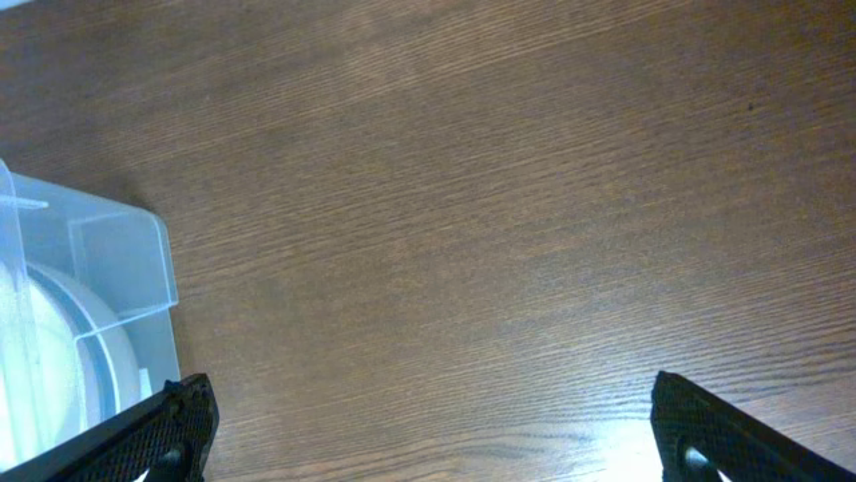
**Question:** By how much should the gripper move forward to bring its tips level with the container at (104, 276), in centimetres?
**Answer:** 21.1 cm.

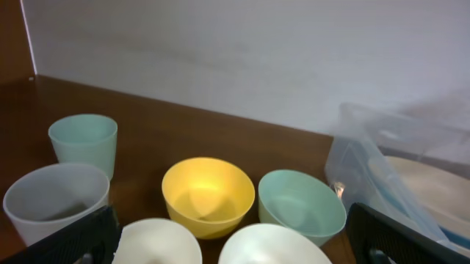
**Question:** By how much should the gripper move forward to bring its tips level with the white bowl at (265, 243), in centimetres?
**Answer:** 11.7 cm.

